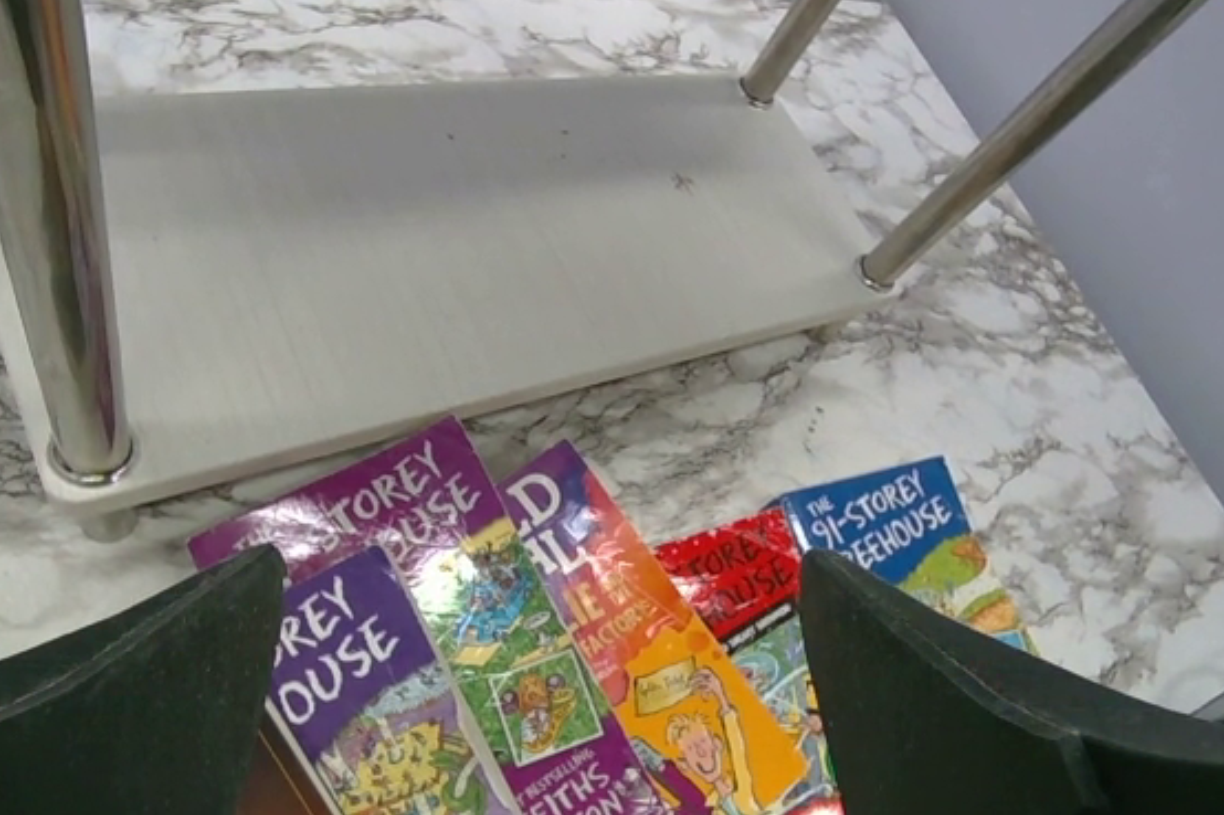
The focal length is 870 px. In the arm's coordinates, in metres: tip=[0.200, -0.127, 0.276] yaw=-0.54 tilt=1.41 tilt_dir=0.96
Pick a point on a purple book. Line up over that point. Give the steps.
Purple book: pixel (367, 707)
Where the gripper would land: (350, 782)
Error right in the picture ~ 0.002 m
Error up in the picture ~ 0.027 m
Picture right, in the arm's axes = (cos(yaw), sin(yaw)) = (cos(-0.54), sin(-0.54)) = (0.858, -0.514)
Picture up, in the arm's axes = (-sin(yaw), cos(yaw)) = (0.514, 0.858)
Move = error right * picture right + error up * picture up = 0.002 * (0.858, -0.514) + 0.027 * (0.514, 0.858) = (0.016, 0.022) m
Goal = tip + move = (0.200, -0.127) + (0.016, 0.022) = (0.216, -0.105) m
Distance to move = sqrt(0.016**2 + 0.022**2) = 0.027 m
Lined up before moving (within 0.02 m)? 0.027 >= 0.02, so no
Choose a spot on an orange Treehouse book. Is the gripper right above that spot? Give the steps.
Orange Treehouse book: pixel (716, 756)
Where the gripper would land: (350, 782)
Error right in the picture ~ 0.165 m
Error up in the picture ~ 0.023 m
Picture right, in the arm's axes = (cos(yaw), sin(yaw)) = (cos(-0.54), sin(-0.54)) = (0.858, -0.514)
Picture up, in the arm's axes = (-sin(yaw), cos(yaw)) = (0.514, 0.858)
Move = error right * picture right + error up * picture up = 0.165 * (0.858, -0.514) + 0.023 * (0.514, 0.858) = (0.153, -0.065) m
Goal = tip + move = (0.200, -0.127) + (0.153, -0.065) = (0.353, -0.192) m
Distance to move = sqrt(0.153**2 + (-0.065)**2) = 0.166 m
Lined up (within 0.02 m)? 0.166 >= 0.02, so no
